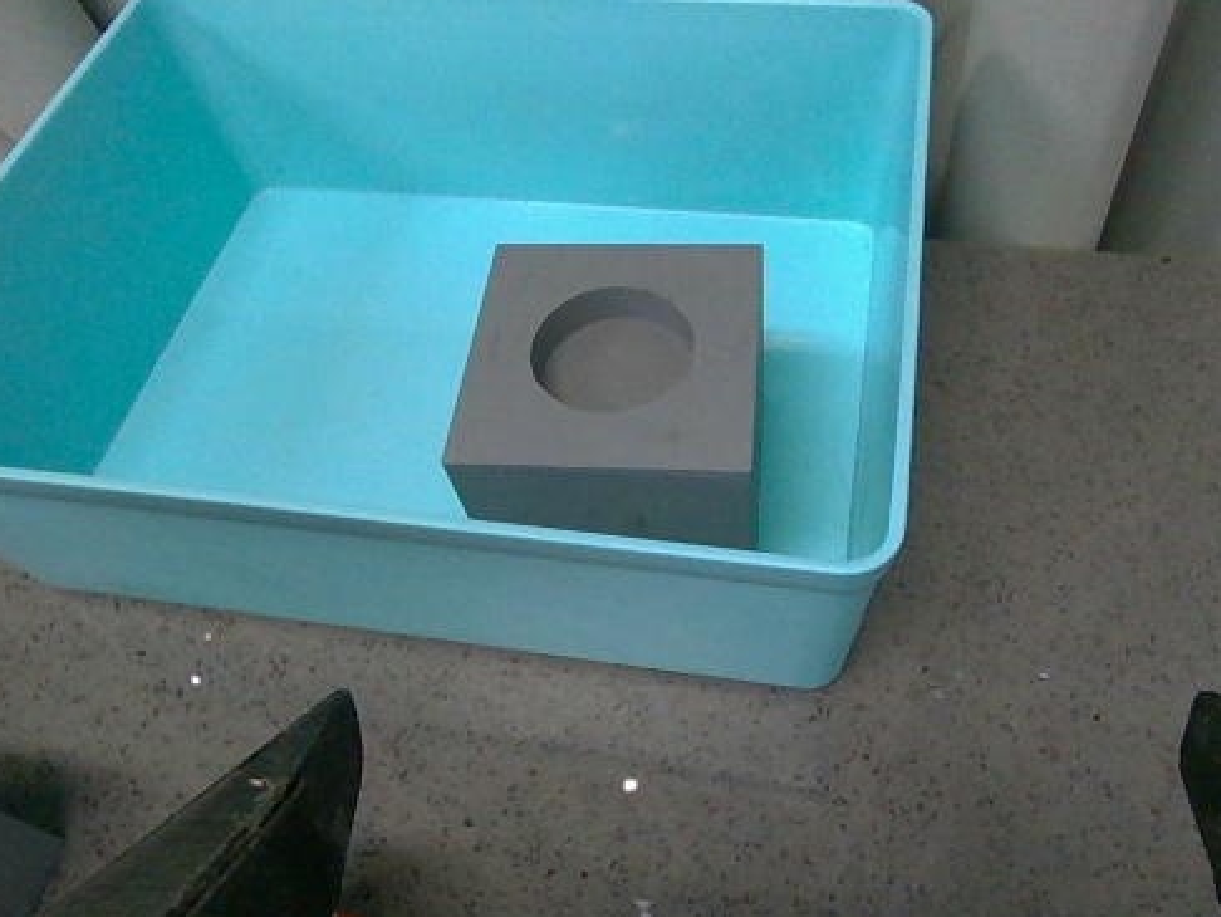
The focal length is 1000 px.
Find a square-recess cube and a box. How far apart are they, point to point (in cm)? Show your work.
Square-recess cube: pixel (614, 358), depth ≈ 31.7 cm
Box: pixel (162, 375), depth ≈ 42.1 cm
Offset in the image plane ≈ 19.8 cm
Depth offset = 42.1 − 31.7 = 10.4 cm
Total distance = √(offset in the image plane² + depth offset²) = √(19.8² + 10.4²) = 22.4 cm
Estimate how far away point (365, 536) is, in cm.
26.7
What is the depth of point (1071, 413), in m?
0.378
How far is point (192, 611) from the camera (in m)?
0.360
